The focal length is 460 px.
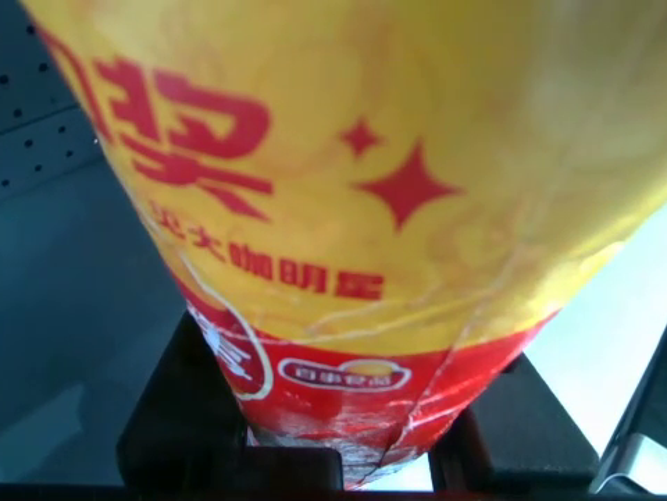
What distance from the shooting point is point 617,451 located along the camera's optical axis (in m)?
0.398

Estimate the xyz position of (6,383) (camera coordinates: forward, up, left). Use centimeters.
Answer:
(24.3, -7.7, 18.9)

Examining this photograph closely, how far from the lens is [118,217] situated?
0.321m

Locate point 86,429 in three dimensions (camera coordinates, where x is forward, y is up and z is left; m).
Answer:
(0.239, -0.100, 0.138)

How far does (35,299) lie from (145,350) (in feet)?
0.267

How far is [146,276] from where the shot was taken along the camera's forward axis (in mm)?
300

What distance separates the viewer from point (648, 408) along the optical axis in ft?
1.402

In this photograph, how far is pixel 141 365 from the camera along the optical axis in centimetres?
26.7

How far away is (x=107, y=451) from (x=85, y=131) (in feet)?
0.744

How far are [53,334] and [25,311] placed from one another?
2.6cm

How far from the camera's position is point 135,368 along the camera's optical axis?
265mm

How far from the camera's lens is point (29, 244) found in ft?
0.971

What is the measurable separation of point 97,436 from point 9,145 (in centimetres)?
20.2

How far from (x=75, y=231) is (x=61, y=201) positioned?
32 millimetres

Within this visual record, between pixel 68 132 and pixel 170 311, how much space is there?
0.154m

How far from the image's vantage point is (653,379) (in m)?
0.447

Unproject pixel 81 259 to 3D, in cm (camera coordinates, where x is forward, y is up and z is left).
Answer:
(29.9, -0.6, 17.5)

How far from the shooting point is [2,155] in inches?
11.33
